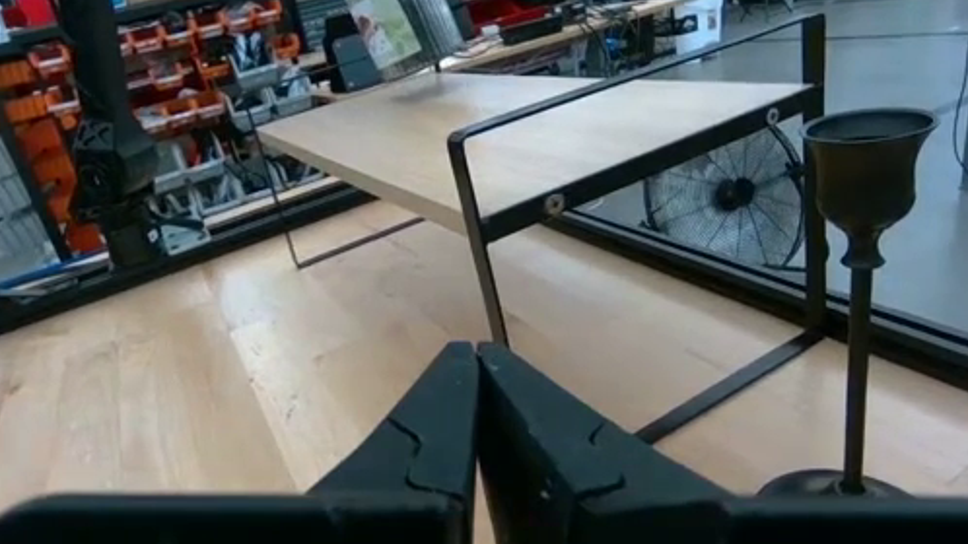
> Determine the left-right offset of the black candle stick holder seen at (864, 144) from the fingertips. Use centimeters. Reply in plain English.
Laterally, the black candle stick holder seen at (864, 144) lies away from the gripper tips by 11.6 centimeters right.
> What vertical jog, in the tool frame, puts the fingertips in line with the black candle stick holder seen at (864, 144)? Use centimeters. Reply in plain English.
For the arm to point straight at the black candle stick holder seen at (864, 144), its up/down shift in the gripper frame is 2.4 centimeters up.
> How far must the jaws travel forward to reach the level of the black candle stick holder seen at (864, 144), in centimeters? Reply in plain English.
The axial distance from the jaws to the black candle stick holder seen at (864, 144) is 7.7 centimeters.
